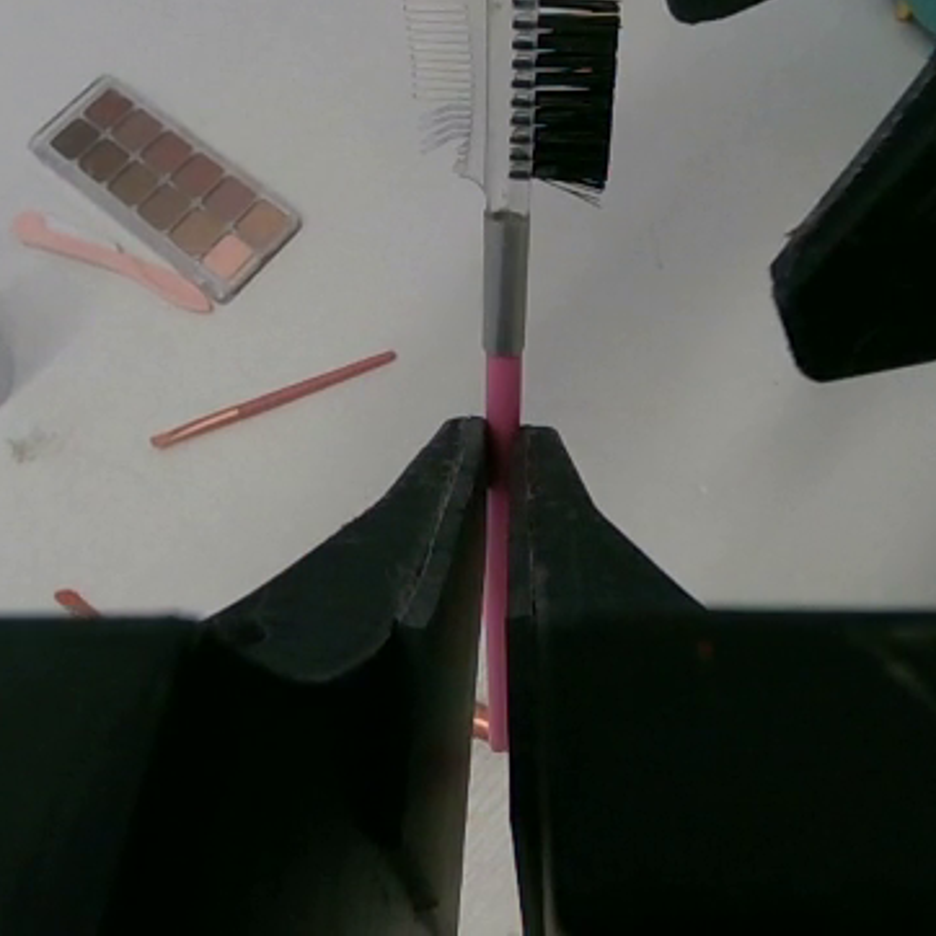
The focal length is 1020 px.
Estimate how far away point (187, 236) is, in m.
0.443
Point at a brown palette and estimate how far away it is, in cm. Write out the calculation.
Pixel: (146, 171)
Opposite edges: (130, 227), (198, 143)
Size in the image = sqrt((198 - 130)^2 + (227 - 143)^2) = 108 px
Actual size ≈ 4.9 cm
Depth = focal length * actual size / size in the image = 1020 * 4.9 / 108 = 46.3 cm
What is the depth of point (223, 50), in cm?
49.0
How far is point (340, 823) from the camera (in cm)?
6.1
